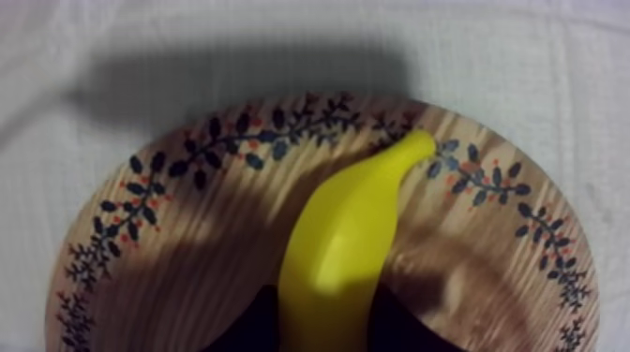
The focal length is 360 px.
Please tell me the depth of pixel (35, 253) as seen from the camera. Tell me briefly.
16.0 centimetres, roughly.

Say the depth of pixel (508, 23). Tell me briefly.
Roughly 16.3 centimetres.

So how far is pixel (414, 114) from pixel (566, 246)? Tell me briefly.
Around 11.1 centimetres.

